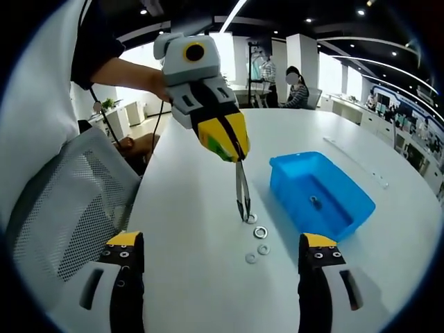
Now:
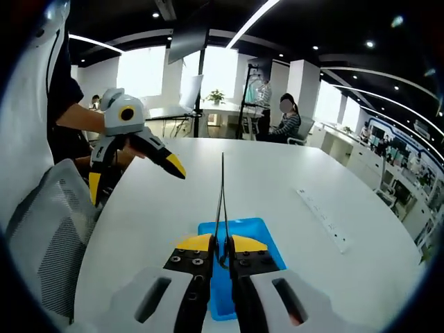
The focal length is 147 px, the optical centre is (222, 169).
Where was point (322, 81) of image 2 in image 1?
[320, 53]
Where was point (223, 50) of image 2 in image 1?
[217, 35]
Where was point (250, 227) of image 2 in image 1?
[311, 160]
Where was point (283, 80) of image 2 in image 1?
[281, 56]
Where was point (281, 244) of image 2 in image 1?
hidden
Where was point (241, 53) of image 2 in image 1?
[236, 35]
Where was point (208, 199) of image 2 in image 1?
[257, 150]
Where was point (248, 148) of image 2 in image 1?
[272, 114]
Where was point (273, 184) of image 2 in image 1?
[307, 137]
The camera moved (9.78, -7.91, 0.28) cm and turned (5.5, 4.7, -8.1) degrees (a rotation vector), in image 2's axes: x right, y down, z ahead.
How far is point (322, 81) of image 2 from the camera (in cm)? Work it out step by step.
Match in image 1: (320, 53)
Lens distortion: too large to triangulate
Depth by eye: about 345.2 cm
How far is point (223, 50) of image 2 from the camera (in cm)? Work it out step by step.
Match in image 1: (217, 35)
Lens distortion: too large to triangulate
Depth by eye: about 323.7 cm
